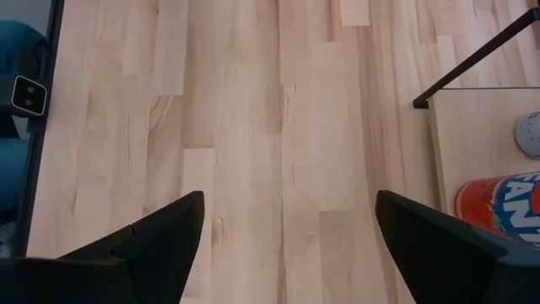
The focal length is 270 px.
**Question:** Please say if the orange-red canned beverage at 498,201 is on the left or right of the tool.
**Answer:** Right

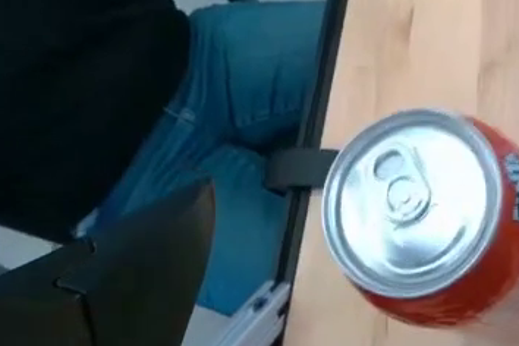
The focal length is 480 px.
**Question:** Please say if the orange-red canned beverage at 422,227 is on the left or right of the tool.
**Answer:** Right

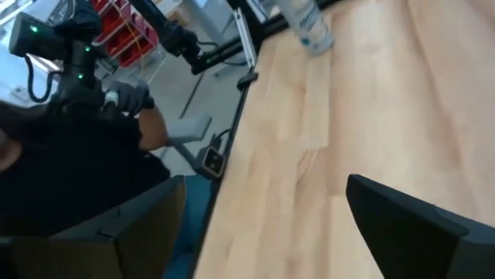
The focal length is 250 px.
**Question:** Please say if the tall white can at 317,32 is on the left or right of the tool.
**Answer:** Right

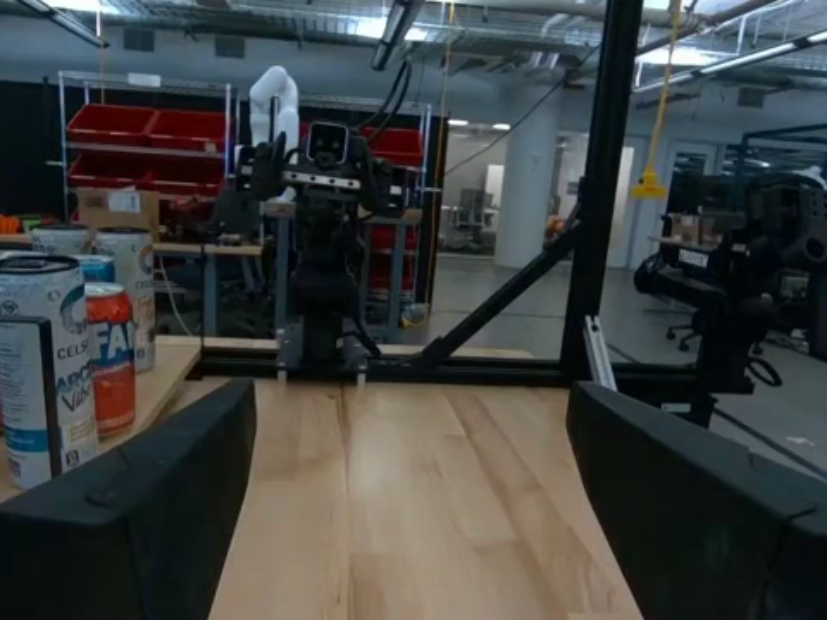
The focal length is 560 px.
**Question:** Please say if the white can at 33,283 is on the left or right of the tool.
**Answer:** Left

